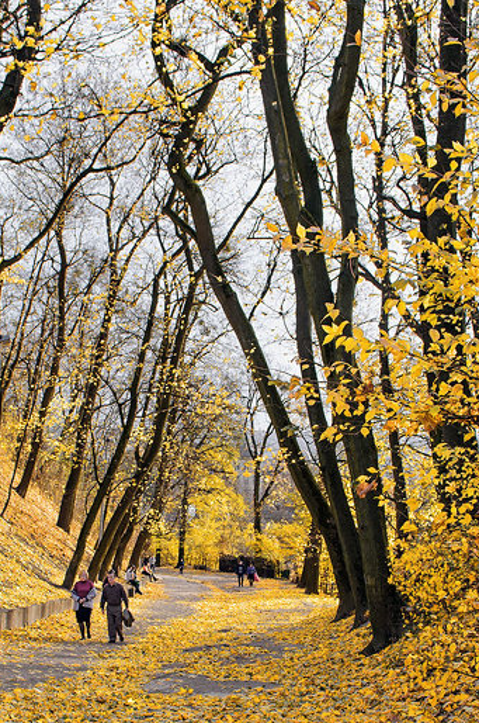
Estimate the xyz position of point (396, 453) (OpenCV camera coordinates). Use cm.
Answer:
(258, 152, 1266)

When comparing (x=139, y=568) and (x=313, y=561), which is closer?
(x=313, y=561)

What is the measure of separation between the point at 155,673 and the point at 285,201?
6.92 m

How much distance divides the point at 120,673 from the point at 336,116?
8.10 metres

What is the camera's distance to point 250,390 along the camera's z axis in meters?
37.0

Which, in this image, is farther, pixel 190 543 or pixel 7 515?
pixel 190 543

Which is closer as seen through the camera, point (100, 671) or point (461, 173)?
point (461, 173)

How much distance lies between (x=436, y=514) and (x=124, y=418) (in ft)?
72.0

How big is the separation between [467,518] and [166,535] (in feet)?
126

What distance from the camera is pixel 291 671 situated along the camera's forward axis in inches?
390

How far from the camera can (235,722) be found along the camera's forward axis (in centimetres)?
698

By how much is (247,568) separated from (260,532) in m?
2.34

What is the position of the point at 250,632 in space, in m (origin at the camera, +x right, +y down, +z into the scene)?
(0.25, 5.70, 15.72)

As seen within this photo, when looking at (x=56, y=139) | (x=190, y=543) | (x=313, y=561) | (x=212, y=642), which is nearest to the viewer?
(x=212, y=642)

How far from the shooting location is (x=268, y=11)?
10863 mm

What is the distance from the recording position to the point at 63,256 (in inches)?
928

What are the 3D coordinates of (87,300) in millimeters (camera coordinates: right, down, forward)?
(-4927, -1958, 24954)

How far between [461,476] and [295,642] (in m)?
7.77

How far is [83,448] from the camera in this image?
2360cm

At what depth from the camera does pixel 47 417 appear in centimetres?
2270

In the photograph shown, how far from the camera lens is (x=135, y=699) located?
27.5 feet

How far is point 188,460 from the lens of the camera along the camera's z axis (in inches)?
1342

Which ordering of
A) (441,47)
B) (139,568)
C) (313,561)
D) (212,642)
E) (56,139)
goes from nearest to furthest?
(441,47) → (212,642) → (56,139) → (313,561) → (139,568)
